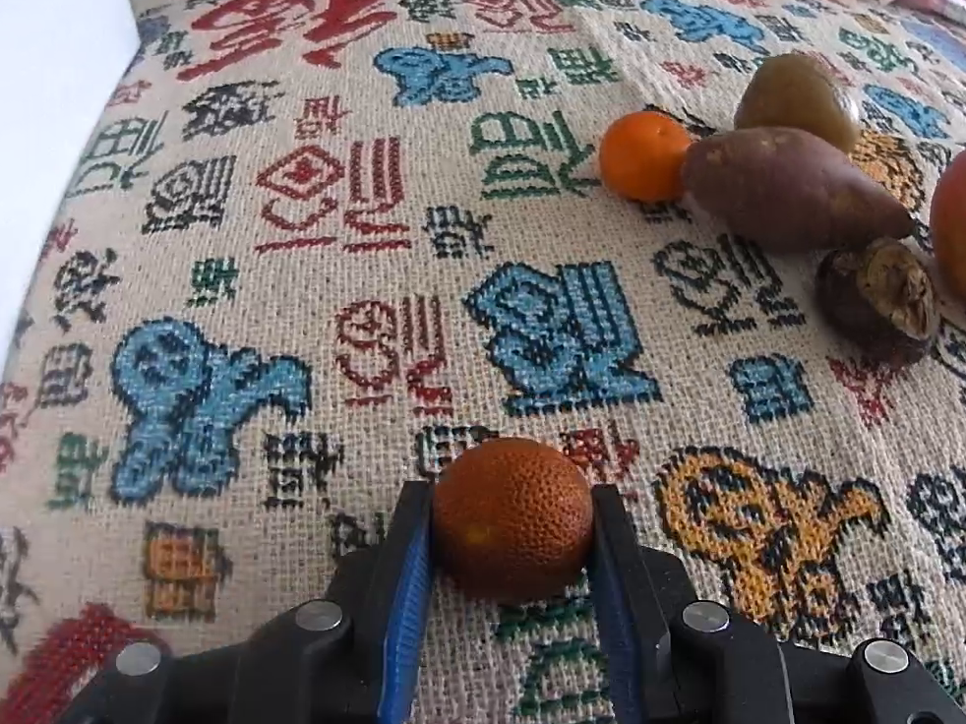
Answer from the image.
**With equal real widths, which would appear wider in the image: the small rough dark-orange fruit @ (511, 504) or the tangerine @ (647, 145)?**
the small rough dark-orange fruit

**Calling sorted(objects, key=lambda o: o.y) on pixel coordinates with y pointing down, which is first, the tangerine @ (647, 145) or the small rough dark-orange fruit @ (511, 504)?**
the tangerine

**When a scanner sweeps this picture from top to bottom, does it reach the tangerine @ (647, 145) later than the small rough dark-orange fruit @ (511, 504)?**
no

